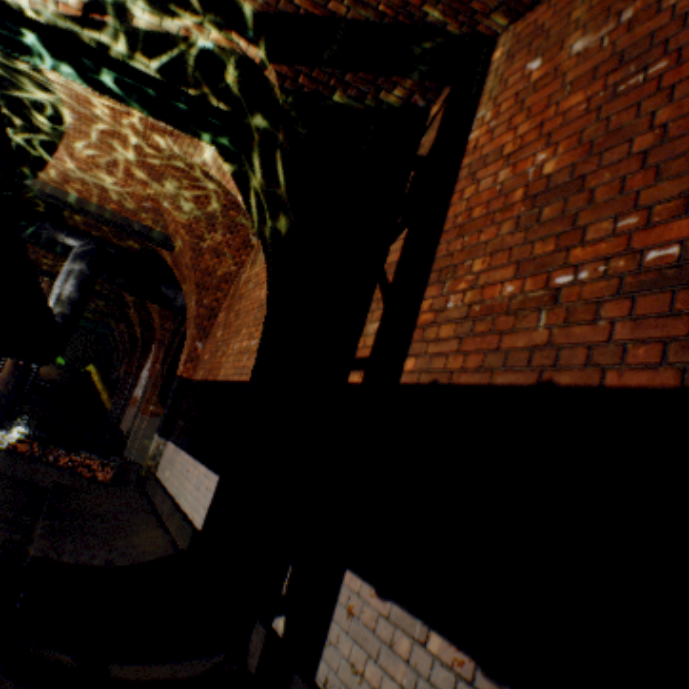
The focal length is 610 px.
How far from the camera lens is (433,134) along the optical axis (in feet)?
14.9

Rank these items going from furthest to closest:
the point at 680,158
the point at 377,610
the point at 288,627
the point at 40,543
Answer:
1. the point at 40,543
2. the point at 288,627
3. the point at 377,610
4. the point at 680,158

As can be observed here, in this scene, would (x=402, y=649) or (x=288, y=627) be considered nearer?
(x=402, y=649)

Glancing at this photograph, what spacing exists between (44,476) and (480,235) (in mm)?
8459

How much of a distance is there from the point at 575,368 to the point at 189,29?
400 cm

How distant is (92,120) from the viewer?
720 cm

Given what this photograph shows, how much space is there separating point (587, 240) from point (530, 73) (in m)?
1.47

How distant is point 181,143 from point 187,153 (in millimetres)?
142

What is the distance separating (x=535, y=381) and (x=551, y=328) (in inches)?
9.2

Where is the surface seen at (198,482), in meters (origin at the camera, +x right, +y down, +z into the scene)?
(-1.72, 1.54, 7.10)

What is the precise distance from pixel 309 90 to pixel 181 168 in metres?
3.79

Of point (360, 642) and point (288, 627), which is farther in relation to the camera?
point (288, 627)

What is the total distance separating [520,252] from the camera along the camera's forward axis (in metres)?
3.05

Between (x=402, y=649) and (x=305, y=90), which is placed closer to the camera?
(x=402, y=649)

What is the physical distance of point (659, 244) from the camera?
2319 mm

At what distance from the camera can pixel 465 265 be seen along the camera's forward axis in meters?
3.47

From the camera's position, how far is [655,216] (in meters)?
2.38

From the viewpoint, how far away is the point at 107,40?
15.8 feet

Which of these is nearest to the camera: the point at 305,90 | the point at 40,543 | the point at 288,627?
the point at 288,627

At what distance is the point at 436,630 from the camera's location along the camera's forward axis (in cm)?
269

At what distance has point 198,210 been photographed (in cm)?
887

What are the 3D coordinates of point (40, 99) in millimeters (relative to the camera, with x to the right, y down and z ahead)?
(-3888, -3134, 7018)

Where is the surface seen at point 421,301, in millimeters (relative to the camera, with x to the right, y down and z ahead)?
(443, -288, 3785)
